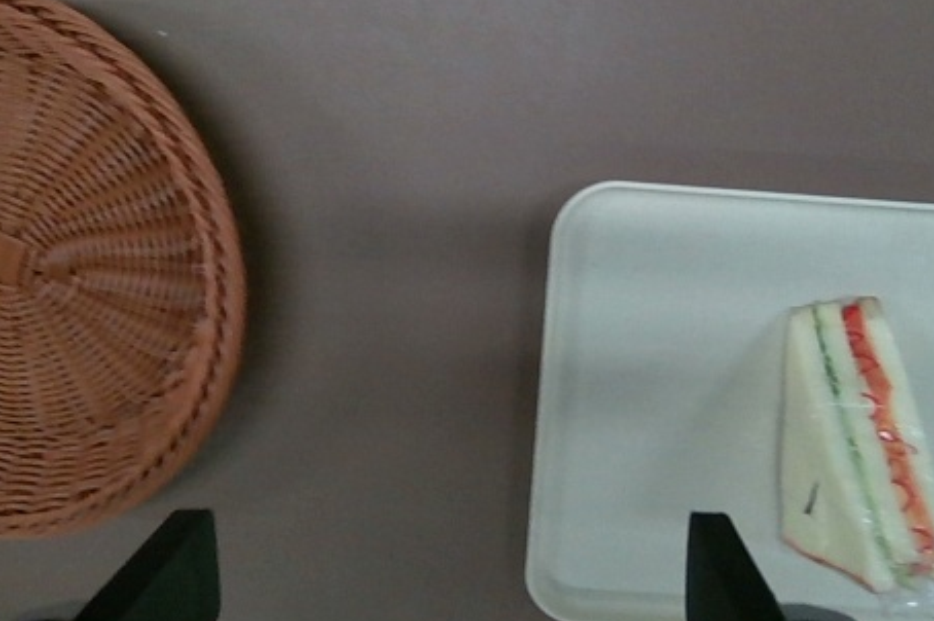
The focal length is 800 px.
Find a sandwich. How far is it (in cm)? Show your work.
Pixel: (863, 445)
Edge pixels: (814, 306), (879, 597)
Span in pixels = sqrt((879 - 814)^2 + (597 - 306)^2) = 298 px
True span ≈ 14.7 cm
Depth = focal length * true span / span in pixels = 800 * 14.7 / 298 = 39.5 cm
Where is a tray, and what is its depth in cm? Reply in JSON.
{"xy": [677, 377], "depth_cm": 44.9}
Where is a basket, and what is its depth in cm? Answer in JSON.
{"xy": [27, 245], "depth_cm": 42.9}
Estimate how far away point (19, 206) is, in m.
0.425
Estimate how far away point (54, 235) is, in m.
0.427
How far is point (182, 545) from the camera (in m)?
0.132
